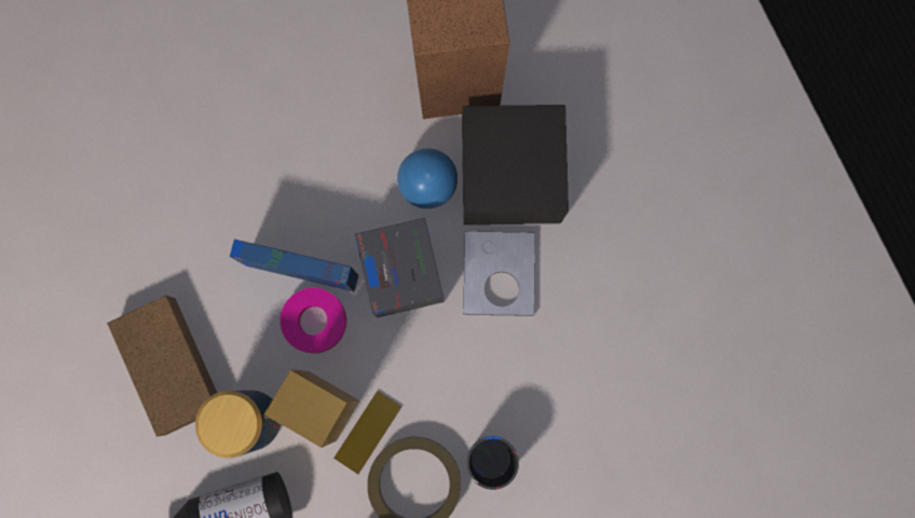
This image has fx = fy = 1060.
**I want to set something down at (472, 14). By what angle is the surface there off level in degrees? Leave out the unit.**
0

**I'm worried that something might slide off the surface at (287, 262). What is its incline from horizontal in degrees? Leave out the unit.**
1

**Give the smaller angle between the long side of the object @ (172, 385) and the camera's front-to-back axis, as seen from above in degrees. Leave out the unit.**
25

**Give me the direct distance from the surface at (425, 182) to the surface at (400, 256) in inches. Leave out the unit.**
3.3

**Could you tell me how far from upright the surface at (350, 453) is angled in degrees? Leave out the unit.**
90

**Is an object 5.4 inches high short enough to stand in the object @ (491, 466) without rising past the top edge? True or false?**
False

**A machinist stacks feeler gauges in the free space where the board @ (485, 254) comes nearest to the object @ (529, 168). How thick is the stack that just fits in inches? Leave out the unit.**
0.3

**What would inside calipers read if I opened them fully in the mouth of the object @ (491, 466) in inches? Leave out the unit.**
1.9

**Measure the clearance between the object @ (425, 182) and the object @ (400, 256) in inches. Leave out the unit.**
0.6

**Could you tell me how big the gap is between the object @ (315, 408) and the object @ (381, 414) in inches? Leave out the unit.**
0.3

